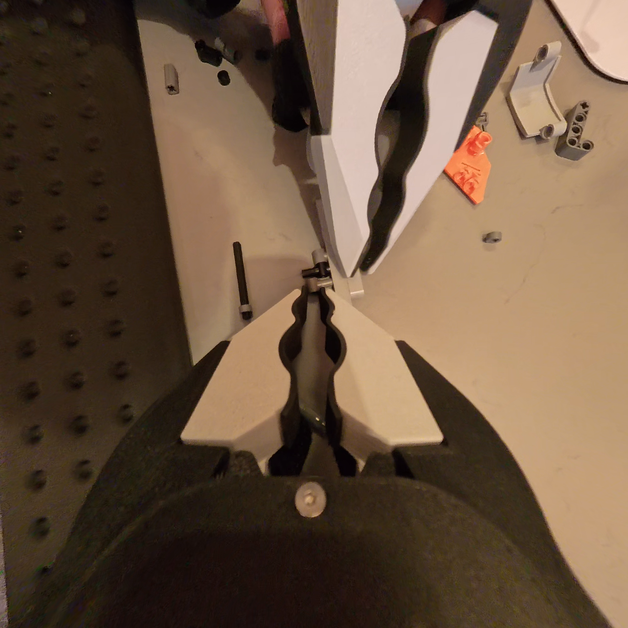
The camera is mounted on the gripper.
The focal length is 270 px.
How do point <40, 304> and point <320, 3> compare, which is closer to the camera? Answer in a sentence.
Pretty sure it's point <320, 3>.
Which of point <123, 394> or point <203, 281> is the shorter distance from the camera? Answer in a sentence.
Point <123, 394> is in front.
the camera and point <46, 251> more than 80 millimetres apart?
yes
